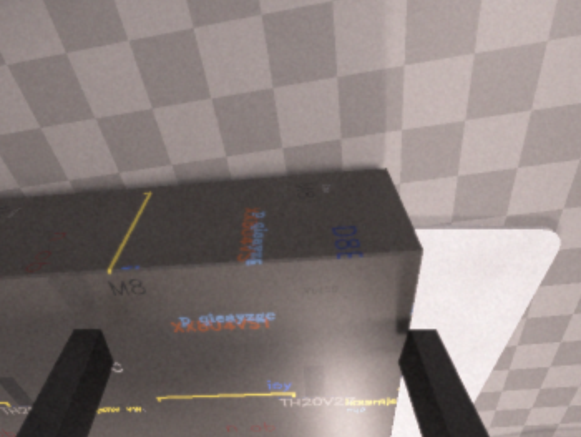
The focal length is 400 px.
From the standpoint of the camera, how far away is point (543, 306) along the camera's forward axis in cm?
20.6

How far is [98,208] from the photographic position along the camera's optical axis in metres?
0.149

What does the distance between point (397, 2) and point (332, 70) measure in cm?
2.7

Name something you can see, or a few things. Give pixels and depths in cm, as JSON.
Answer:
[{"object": "box", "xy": [185, 308], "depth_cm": 12.5}]

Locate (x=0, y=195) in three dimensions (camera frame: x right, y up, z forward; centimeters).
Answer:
(-12.5, 1.0, 16.5)

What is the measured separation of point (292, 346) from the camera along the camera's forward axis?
0.446 feet

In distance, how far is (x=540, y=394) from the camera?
0.249 meters

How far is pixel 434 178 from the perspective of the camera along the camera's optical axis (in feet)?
0.543

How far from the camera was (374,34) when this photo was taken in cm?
13.7

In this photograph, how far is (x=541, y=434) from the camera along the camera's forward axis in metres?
0.276

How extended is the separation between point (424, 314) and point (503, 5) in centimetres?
13.5

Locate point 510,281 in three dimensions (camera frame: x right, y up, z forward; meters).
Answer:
(0.104, -0.031, 0.193)

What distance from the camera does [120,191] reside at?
15.9 cm
